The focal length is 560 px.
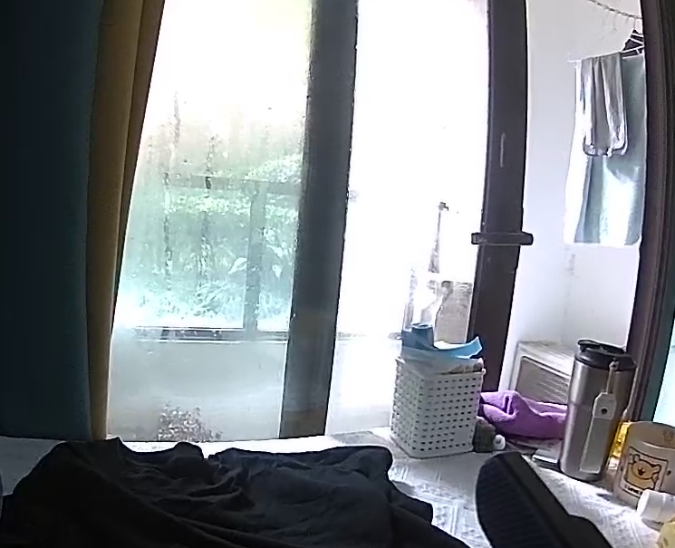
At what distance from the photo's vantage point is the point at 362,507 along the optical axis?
50.1 centimetres

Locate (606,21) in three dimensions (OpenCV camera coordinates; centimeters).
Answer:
(114.1, -102.4, 193.9)

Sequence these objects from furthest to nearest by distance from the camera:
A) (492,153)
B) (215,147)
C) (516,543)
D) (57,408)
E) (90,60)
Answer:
(492,153)
(215,147)
(57,408)
(90,60)
(516,543)

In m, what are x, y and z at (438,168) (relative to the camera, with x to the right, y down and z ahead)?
(0.163, -0.168, 0.873)

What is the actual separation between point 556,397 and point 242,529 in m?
2.196

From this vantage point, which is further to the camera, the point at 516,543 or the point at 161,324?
the point at 161,324

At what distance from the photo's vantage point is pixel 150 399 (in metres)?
0.737

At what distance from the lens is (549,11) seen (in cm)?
218.3

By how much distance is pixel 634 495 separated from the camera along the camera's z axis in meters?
0.562

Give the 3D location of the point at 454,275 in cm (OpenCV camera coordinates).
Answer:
(19.4, 0.2, 91.1)

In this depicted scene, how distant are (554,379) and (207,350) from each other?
2.051 m

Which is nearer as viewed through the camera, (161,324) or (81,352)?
(81,352)

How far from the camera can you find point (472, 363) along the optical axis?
70.4cm

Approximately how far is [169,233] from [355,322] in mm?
309

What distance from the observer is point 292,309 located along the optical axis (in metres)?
0.804

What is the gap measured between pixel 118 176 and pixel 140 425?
370 millimetres

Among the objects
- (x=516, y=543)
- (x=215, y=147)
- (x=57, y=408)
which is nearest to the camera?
(x=516, y=543)

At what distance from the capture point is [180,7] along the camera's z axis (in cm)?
67.3

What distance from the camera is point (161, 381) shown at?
741 mm

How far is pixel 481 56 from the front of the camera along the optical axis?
885 mm

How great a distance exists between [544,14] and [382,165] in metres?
1.938

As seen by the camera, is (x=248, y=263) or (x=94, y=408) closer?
(x=94, y=408)

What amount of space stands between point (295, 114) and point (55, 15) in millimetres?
368
